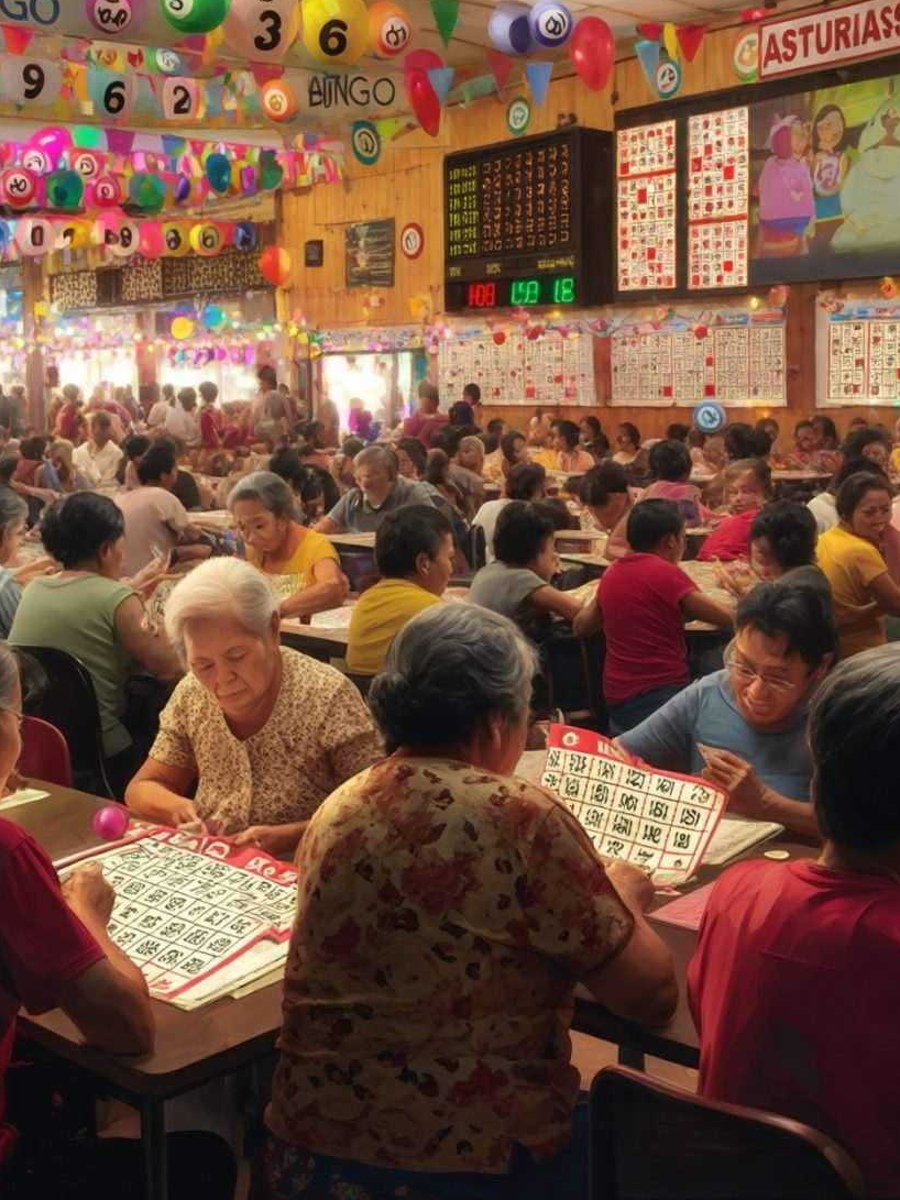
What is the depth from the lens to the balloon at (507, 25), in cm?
825.0
